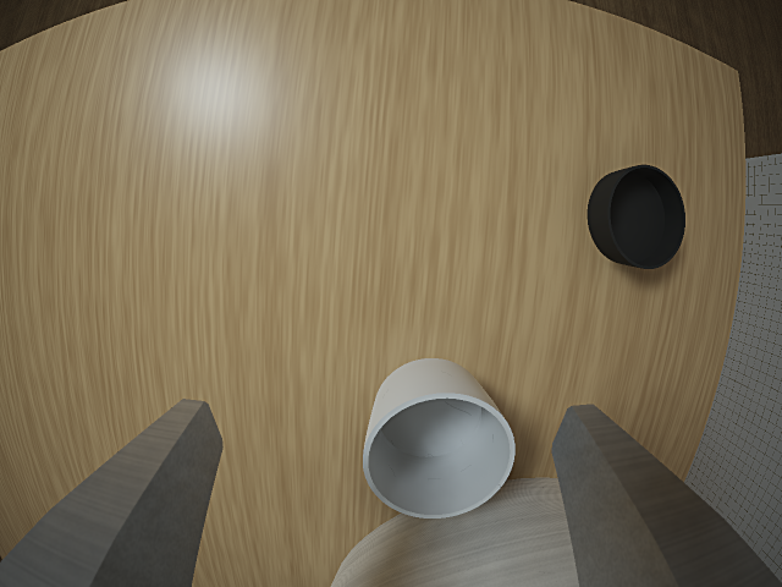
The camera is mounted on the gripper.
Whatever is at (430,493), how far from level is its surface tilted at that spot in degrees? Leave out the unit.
88
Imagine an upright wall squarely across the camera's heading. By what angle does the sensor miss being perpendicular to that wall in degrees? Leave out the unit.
9
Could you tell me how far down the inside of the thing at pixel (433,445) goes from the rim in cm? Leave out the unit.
4.2
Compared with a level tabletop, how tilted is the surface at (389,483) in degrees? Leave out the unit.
88
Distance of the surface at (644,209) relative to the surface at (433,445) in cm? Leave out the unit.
15.5
